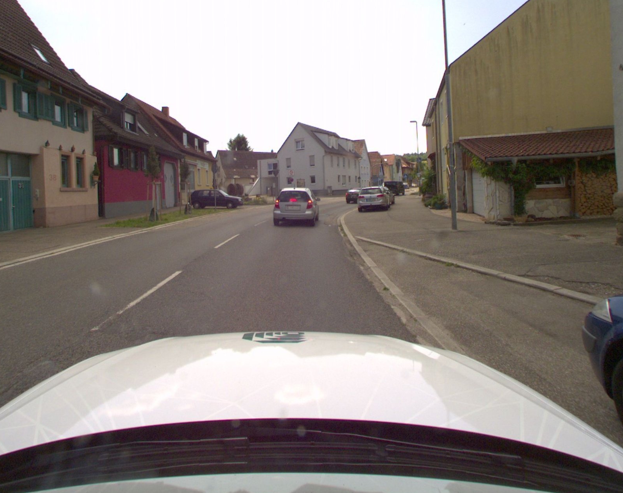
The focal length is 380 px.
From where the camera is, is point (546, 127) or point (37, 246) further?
point (546, 127)

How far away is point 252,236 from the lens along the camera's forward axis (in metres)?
12.2

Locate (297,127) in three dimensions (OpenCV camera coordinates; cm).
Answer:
(-242, -1833, 5716)

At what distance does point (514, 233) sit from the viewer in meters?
10.6

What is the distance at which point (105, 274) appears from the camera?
6.67 m

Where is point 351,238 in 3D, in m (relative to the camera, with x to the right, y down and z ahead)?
(1.15, -0.29, 11.87)

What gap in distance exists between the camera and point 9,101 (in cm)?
1200

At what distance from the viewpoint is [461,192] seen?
730 inches

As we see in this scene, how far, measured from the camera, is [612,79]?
8030 mm

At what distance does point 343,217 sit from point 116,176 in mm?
12828

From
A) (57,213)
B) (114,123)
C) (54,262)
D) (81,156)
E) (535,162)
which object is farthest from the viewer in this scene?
(114,123)

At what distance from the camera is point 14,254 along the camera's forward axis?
845 cm

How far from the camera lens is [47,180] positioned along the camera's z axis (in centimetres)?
1413

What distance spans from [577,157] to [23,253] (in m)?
16.0

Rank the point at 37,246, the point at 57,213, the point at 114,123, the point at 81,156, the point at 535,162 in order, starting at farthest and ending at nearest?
the point at 114,123 → the point at 81,156 → the point at 57,213 → the point at 535,162 → the point at 37,246

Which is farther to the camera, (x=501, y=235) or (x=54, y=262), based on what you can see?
(x=501, y=235)

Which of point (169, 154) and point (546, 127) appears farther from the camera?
point (169, 154)

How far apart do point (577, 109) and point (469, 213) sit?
617 cm

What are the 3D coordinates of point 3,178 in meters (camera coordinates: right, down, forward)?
(-11.24, -2.36, 12.41)

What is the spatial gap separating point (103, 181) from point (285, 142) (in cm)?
4256

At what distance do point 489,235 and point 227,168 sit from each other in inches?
2764

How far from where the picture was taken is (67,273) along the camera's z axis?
6797 millimetres

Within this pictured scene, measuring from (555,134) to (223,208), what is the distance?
2016cm
